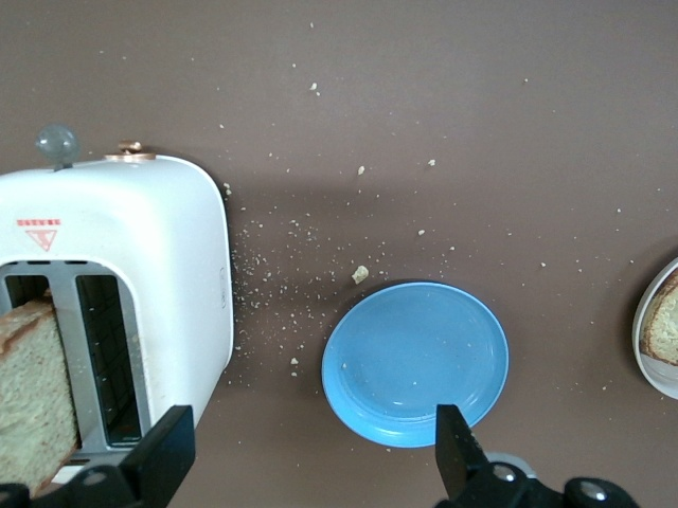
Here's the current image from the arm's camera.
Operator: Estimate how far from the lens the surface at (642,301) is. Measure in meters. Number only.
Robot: 0.432
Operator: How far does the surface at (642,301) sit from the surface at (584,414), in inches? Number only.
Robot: 6.1
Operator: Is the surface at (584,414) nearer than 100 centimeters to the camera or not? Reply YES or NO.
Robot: YES
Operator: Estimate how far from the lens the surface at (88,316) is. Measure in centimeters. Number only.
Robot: 26.9
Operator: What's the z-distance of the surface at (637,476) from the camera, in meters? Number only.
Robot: 0.519
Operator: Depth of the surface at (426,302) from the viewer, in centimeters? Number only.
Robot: 42.6
